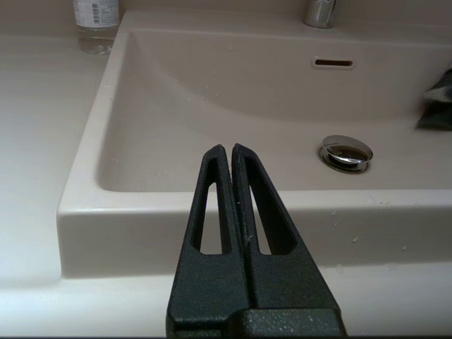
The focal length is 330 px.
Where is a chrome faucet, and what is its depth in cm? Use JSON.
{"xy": [325, 12], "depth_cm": 50.9}
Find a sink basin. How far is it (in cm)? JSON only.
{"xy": [215, 80], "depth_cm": 47.9}
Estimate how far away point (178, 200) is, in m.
0.18
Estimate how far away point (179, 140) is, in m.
0.39
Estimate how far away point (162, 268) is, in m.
0.20
